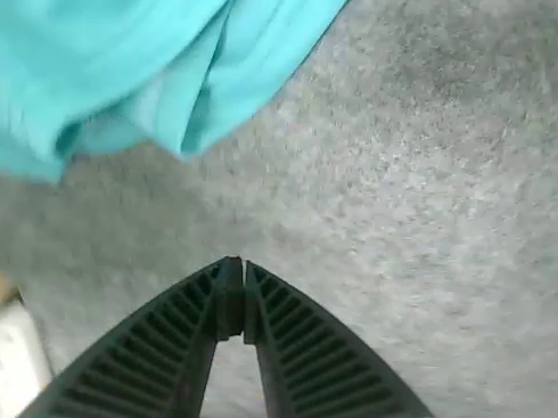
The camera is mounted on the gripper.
Quick sanity check: the point at (260, 22) more than 77 mm out from the camera? Answer yes or no.
yes
distance from camera to the point at (453, 257) in millimetres? Roughly is fine.
221 mm
What's the length of the vector from the point at (272, 108) to the point at (326, 112) in millimetres? Roughly is fine.
20 mm
The point at (260, 22) is how far from the point at (139, 205) in millimetres? Roughly is fine.
88 mm
What distance is the point at (139, 205) from the camera at in millimetres? Roughly is fine.
212 mm
How much is the distance from the point at (453, 257) to the point at (429, 244) in millimetres? Roughly is fine.
13 mm
Between the point at (326, 112) and the point at (150, 288), which is nearer the lens?
the point at (326, 112)
Along the viewing direction, how far away is the point at (272, 108) in millimetres? Roughly is fine.
193 mm
